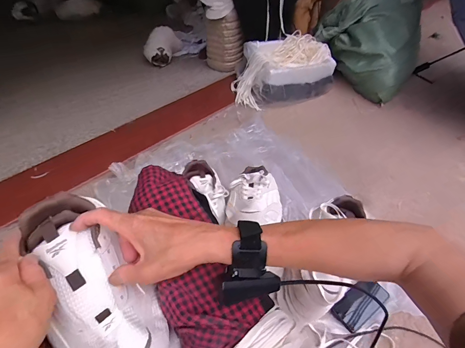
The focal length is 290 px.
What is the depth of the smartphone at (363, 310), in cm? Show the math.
Edges: (341, 324), (380, 285)
Real size across the line of sight: about 13.9 cm
Apparent size = sqrt((380 - 341)^2 + (324 - 285)^2) = 55 px
Distance from the camera = focal length * real size / apparent size = 290 * 13.9 / 55 = 73.3 cm
